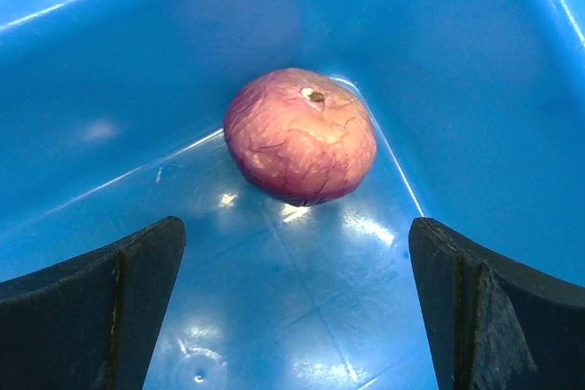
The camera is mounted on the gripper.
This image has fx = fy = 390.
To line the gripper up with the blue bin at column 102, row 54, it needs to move 5.6 centimeters left.
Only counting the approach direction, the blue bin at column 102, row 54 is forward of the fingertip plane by 2.2 centimeters.
